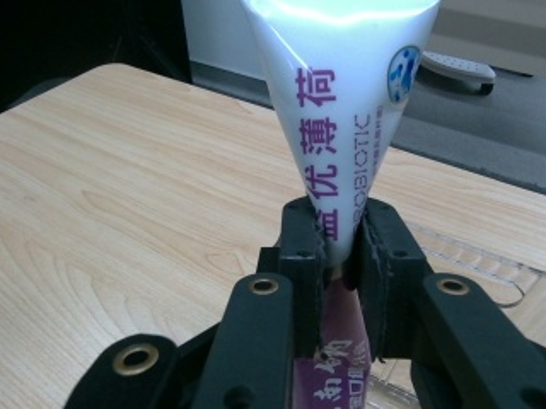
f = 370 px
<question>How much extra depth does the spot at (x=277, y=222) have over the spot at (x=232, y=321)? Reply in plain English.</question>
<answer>Roughly 22.2 centimeters.</answer>
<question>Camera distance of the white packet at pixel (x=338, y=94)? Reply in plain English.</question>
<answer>It's roughly 7.0 centimeters from the lens.</answer>
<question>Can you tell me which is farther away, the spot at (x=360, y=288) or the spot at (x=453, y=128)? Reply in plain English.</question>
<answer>The spot at (x=453, y=128) lies farther out.</answer>
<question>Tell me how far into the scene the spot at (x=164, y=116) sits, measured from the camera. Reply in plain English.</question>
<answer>Roughly 38.6 centimeters.</answer>
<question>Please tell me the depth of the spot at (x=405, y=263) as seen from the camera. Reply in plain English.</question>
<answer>Looks like 7.2 centimeters.</answer>
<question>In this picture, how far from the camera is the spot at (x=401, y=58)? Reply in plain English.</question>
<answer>Estimated at 6.8 centimeters.</answer>
